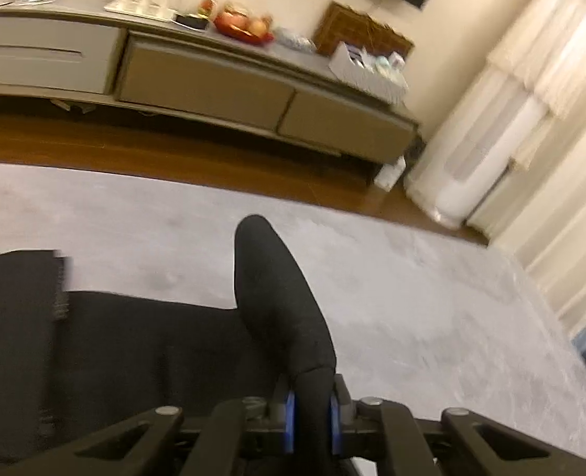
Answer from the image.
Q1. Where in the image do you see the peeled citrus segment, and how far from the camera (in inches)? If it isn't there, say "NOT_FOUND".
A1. NOT_FOUND

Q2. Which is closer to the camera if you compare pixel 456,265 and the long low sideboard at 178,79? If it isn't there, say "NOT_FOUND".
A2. pixel 456,265

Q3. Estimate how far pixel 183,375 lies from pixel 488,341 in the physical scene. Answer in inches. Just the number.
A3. 15.2

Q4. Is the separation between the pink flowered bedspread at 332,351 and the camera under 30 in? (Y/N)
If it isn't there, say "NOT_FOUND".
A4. NOT_FOUND

